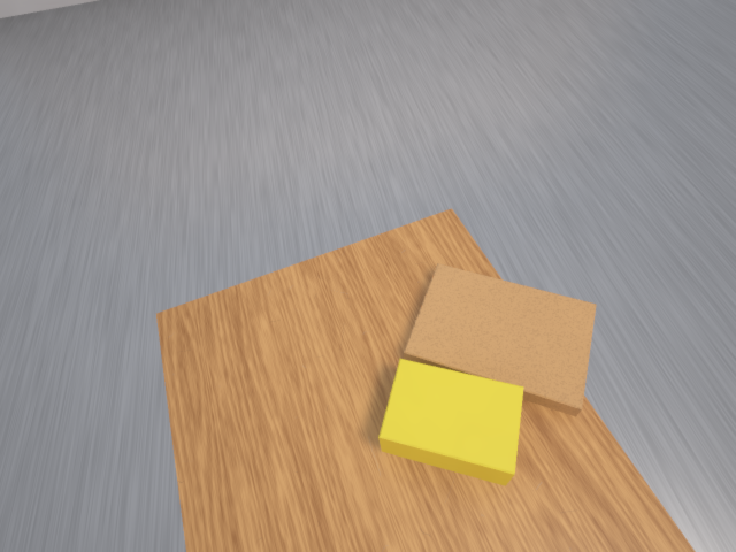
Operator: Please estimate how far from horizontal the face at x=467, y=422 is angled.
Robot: 0°.
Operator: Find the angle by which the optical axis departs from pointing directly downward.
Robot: 36°.
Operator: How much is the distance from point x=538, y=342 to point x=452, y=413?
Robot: 7.2 cm.
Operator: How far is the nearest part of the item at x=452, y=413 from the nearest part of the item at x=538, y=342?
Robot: 0.4 cm.
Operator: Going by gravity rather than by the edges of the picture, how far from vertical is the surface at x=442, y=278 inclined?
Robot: 90°.
